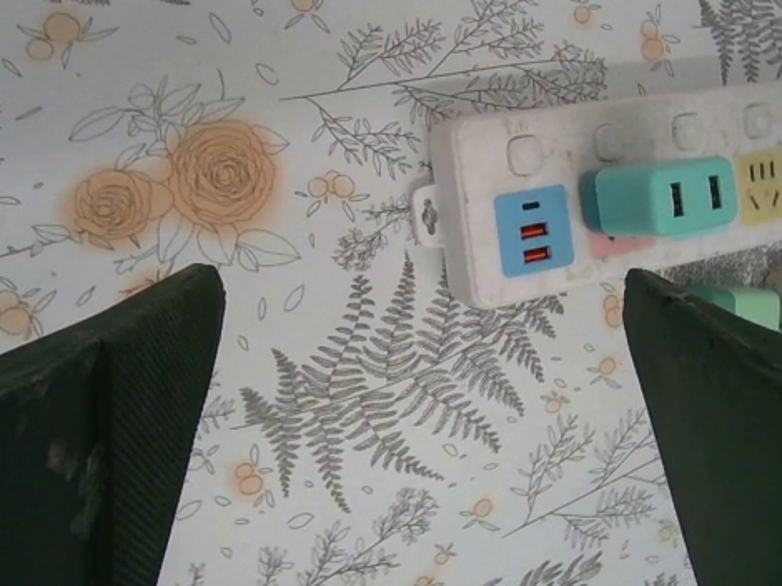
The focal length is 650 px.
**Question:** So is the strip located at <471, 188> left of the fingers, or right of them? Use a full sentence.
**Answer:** To reach the strip located at <471, 188>, the hand has to go right.

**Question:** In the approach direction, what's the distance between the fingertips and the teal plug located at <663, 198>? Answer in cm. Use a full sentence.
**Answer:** Along the tool axis, the teal plug located at <663, 198> sits beyond the tool tip by 6.9cm.

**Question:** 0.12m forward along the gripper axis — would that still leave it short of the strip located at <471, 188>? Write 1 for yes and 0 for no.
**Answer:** 0

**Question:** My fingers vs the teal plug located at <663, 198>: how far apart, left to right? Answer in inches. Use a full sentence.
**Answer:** Relative to the jaws, the side-to-side position of the teal plug located at <663, 198> is 3.4in to the right.

